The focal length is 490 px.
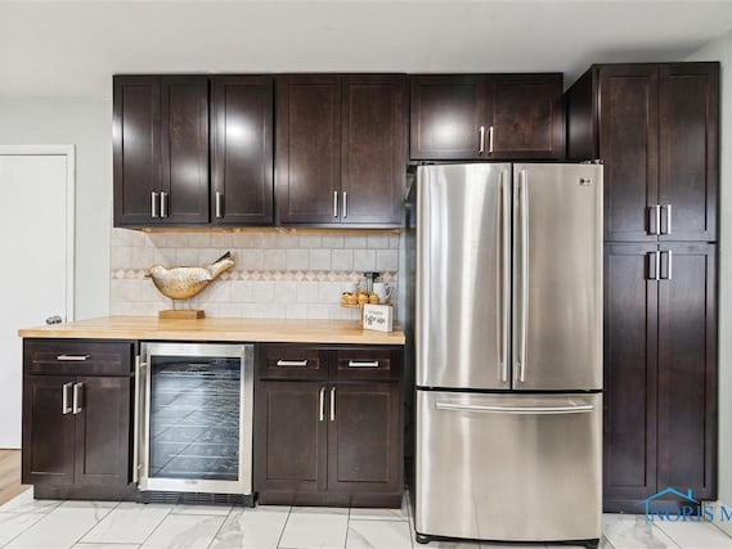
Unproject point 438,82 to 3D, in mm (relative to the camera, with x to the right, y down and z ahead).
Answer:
(433, -1150, 2948)

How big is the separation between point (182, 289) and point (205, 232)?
43cm

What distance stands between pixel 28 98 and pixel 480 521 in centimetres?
393

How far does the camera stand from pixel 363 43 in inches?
102

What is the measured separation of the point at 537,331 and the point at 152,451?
2.13 metres

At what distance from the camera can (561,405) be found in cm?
230

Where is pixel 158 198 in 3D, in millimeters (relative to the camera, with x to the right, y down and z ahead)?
(-1266, -464, 3018)

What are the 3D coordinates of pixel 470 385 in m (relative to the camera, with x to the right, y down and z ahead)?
(0.49, 0.52, 2.32)

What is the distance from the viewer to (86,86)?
3.26 m

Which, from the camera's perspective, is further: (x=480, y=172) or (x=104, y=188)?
(x=104, y=188)

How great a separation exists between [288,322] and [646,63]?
2506 millimetres

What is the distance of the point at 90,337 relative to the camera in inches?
105

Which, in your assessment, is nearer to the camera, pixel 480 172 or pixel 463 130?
pixel 480 172

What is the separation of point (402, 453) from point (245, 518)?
877mm

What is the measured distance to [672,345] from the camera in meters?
2.54

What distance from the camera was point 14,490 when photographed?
285 centimetres

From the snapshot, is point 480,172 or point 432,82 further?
point 432,82

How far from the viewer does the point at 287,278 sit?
3.39 meters

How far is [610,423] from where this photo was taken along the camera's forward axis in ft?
8.37

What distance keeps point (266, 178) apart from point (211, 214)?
0.41 m

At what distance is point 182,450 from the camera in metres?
2.70
